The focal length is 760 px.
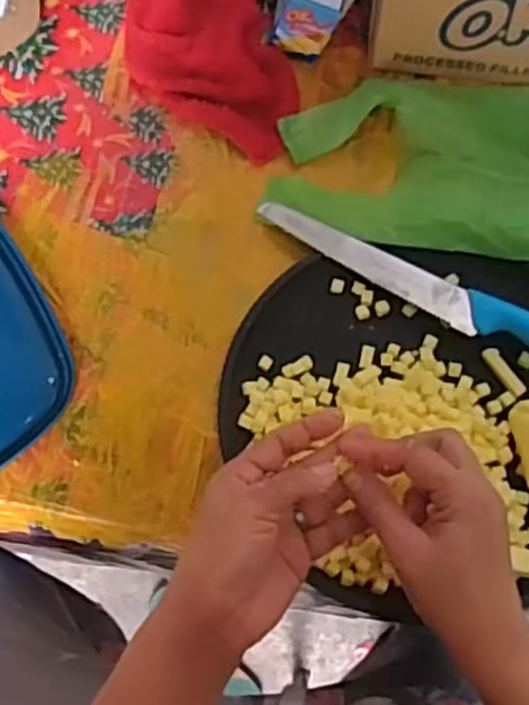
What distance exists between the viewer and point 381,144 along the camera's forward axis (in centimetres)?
66.9

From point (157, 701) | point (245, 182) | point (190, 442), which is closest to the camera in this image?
point (157, 701)

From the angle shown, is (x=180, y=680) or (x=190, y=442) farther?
(x=190, y=442)

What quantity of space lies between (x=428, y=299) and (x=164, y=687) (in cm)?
34.7

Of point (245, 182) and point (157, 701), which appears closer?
point (157, 701)

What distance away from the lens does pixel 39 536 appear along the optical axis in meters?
0.61

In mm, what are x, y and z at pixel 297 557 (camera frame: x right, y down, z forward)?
(19, 119, 438)

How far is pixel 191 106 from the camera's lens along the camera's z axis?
681 millimetres

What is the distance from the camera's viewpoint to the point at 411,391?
1.870ft

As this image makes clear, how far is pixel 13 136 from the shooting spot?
0.68m

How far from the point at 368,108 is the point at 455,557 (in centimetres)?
39.9

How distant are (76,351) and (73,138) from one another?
20.2cm

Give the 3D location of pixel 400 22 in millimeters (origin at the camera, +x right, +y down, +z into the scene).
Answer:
(111, -272, 646)

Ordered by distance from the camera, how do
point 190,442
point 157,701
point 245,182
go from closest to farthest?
point 157,701 → point 190,442 → point 245,182

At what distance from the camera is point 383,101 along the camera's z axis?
64.6 centimetres

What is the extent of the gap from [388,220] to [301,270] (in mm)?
79

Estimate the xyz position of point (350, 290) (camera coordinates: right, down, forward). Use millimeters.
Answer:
(68, -48, 612)

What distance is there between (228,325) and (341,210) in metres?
0.13

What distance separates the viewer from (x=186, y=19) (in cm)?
68.7

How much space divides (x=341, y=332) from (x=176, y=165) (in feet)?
0.69

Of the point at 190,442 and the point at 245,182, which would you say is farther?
the point at 245,182

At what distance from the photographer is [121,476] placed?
1.863 ft

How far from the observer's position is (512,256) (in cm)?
60.2
